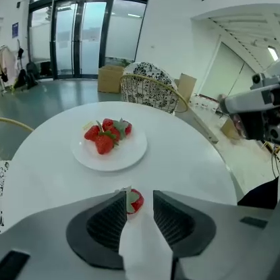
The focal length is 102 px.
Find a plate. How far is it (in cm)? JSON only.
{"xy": [125, 161], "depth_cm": 17.3}
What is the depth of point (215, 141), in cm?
196.1
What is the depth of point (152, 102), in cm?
59.0
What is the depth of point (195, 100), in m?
3.143
